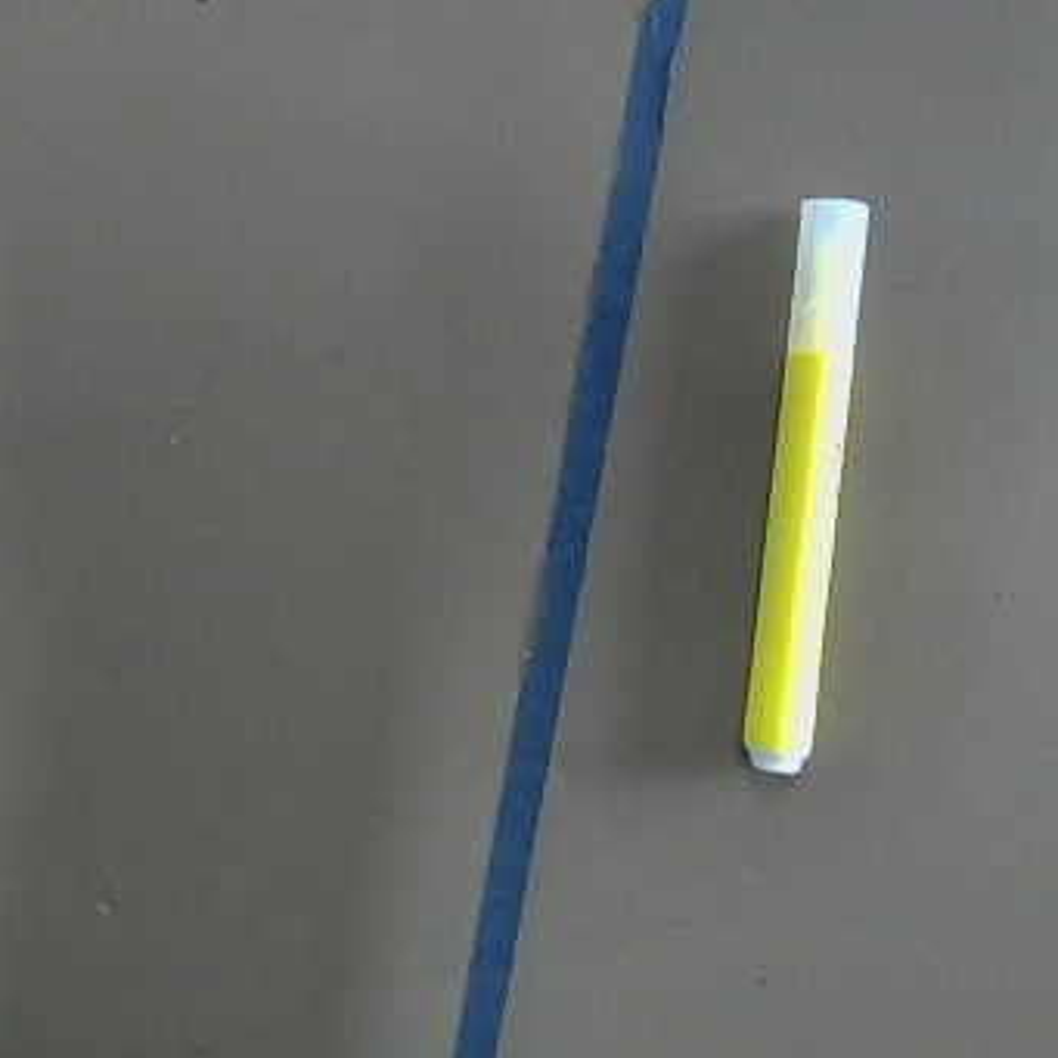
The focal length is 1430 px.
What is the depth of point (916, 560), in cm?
33.9
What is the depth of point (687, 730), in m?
0.341
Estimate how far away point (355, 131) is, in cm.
34.2
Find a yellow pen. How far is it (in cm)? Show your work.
Location: (798, 544)
Edge pixels: (774, 770), (837, 199)
Size in pixels = sqrt((837 - 774)**2 + (770 - 199)**2) = 574 px
True size ~ 13.1 cm
Depth = focal length * true size / size in pixels = 1430 * 13.1 / 574 = 32.6 cm
